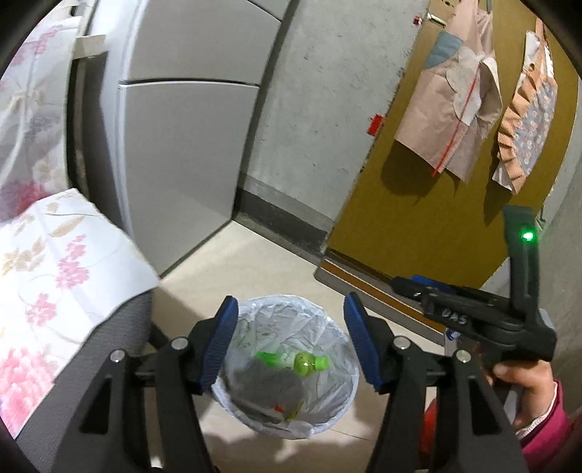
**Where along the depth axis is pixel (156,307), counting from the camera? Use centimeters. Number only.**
59.3

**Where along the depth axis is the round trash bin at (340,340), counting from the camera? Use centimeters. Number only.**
41.3

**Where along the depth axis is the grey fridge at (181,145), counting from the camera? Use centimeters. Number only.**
48.2

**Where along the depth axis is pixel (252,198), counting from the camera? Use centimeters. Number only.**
98.6

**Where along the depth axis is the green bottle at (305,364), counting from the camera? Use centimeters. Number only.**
45.0

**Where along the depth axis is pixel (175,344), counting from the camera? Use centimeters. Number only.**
7.2

